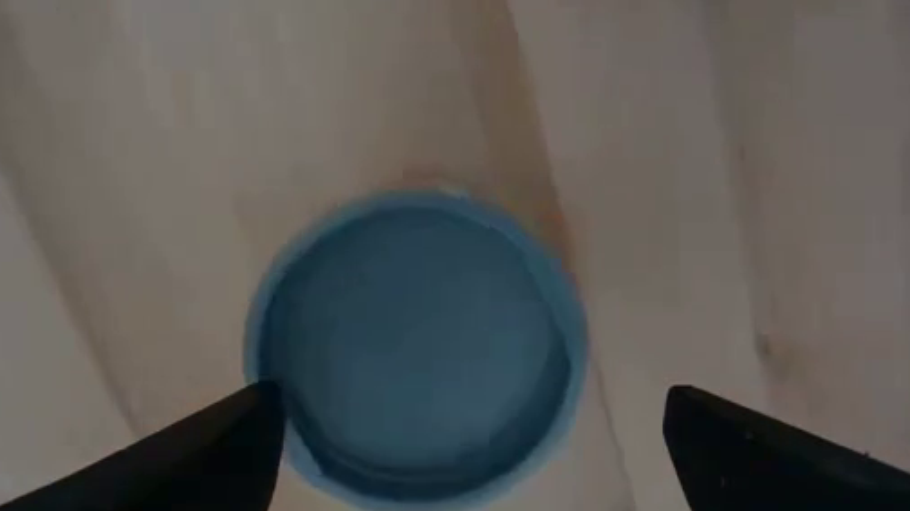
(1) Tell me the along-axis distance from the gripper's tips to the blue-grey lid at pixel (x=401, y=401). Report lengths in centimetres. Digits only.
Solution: 4.0
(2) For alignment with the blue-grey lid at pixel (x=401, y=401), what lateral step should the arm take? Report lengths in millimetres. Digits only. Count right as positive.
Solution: -19
